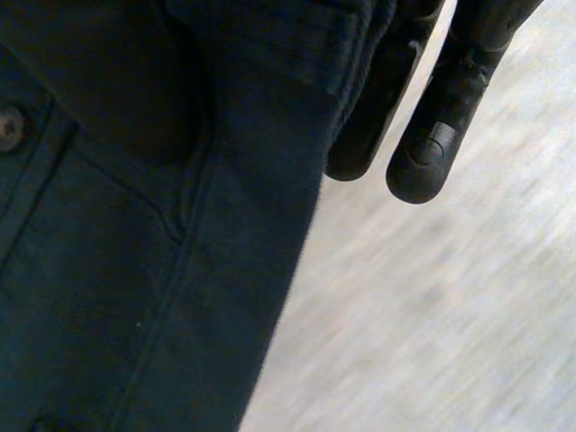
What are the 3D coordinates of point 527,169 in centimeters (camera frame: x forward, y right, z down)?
(54.2, 29.5, -5.8)

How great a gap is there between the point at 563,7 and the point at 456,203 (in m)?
0.334

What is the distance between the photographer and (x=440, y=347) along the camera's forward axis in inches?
19.65

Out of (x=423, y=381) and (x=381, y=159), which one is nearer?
(x=423, y=381)

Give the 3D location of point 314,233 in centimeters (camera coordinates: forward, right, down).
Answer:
(57.2, 3.4, 2.2)

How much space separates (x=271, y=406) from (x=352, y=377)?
98mm

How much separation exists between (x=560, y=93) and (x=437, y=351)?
369 millimetres

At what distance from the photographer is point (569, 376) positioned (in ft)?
1.531

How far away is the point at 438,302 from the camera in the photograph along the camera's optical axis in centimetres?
51.5

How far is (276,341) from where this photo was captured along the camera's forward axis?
1.769 feet

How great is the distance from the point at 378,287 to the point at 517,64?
0.360m

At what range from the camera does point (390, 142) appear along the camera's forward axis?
591mm

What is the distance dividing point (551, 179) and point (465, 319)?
0.202 meters

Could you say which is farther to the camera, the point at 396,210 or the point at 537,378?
the point at 396,210

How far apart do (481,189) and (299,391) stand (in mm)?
325

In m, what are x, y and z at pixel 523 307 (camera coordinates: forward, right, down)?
(0.496, 0.261, 0.101)

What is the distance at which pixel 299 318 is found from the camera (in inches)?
21.29

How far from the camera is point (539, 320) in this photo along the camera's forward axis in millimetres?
488

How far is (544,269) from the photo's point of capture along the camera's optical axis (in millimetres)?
503

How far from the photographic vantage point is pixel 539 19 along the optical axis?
0.603m
